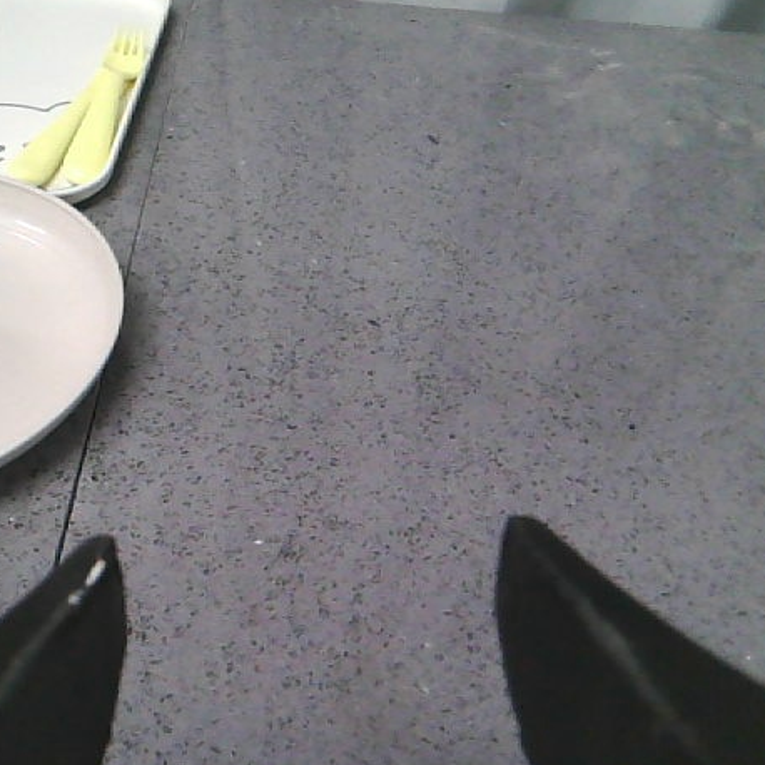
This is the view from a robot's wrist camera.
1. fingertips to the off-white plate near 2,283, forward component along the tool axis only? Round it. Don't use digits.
Eleven inches.
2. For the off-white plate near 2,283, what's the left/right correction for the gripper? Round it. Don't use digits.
Left by six inches.
